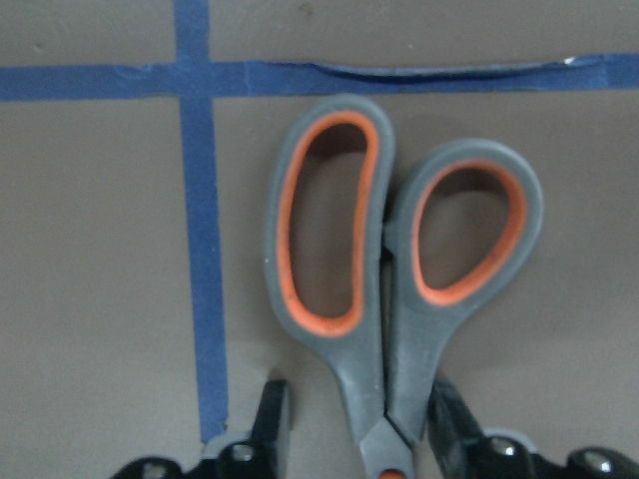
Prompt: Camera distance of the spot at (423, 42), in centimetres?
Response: 13cm

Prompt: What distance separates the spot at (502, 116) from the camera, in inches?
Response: 5in

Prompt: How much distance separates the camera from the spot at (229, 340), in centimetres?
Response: 15cm

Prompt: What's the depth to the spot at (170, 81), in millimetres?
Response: 135mm

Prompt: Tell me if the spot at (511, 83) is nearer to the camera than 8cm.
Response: no

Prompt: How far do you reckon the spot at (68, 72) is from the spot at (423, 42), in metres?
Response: 0.10m

